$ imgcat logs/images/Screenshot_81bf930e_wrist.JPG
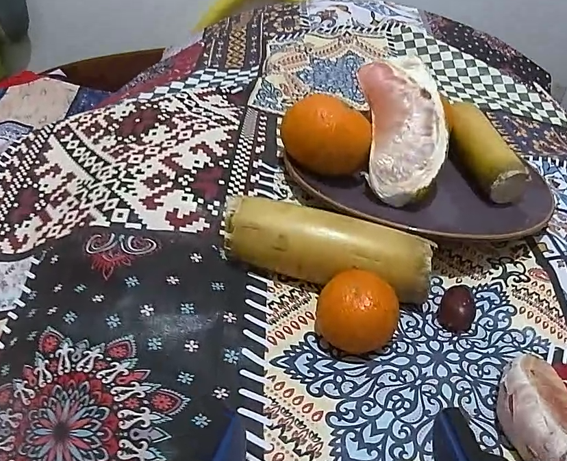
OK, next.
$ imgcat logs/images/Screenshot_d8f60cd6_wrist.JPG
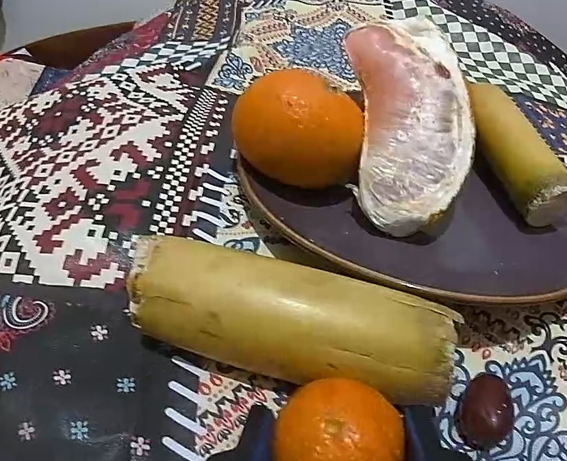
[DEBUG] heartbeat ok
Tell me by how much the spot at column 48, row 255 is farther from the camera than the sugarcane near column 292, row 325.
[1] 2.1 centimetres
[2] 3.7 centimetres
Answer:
[2]
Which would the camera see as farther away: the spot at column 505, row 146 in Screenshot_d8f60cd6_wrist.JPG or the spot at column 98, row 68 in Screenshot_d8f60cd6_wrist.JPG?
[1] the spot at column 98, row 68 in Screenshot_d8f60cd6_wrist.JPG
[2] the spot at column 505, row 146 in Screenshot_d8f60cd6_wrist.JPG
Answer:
[1]
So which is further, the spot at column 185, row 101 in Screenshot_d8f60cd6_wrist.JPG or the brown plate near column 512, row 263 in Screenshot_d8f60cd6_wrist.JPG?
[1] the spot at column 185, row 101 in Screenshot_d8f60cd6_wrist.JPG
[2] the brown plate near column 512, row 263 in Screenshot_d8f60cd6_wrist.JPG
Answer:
[1]
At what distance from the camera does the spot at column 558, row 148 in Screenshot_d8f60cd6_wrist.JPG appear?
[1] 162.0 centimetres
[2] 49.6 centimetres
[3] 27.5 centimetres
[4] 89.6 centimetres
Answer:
[3]
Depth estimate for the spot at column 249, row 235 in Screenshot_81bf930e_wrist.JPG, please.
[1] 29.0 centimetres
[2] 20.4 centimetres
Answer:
[2]
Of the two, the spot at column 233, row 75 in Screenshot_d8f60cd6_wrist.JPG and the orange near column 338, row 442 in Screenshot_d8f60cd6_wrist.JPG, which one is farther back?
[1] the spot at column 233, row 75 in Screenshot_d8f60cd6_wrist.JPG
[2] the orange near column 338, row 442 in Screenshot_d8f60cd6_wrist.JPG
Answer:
[1]
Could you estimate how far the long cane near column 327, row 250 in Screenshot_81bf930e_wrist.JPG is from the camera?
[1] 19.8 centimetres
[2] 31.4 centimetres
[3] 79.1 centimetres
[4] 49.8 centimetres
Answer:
[1]
